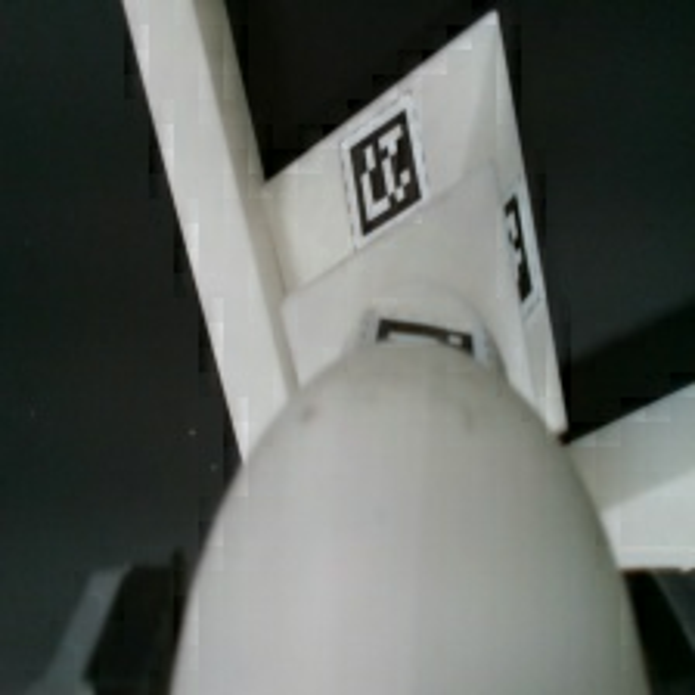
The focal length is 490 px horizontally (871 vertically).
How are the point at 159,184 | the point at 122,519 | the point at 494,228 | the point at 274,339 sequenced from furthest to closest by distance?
the point at 122,519
the point at 159,184
the point at 274,339
the point at 494,228

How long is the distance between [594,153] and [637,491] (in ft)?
0.215

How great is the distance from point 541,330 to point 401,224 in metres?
0.077

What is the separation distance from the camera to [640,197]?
0.171 m

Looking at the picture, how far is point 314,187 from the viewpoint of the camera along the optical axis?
17.0cm

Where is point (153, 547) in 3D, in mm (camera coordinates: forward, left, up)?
(216, 87, -51)

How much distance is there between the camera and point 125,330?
198mm

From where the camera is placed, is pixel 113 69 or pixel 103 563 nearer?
pixel 113 69

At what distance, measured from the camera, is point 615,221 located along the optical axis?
173 mm

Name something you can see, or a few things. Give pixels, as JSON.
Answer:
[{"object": "bulb", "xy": [389, 529]}]

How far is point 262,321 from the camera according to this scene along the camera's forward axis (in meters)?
0.162

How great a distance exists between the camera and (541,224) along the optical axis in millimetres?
176

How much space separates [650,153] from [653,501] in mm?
66

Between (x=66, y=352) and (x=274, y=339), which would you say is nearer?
(x=274, y=339)

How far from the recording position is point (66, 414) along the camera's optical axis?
0.681 feet

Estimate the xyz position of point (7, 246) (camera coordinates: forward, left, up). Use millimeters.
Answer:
(197, 138, 21)

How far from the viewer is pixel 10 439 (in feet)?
0.697

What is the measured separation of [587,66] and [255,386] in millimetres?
127
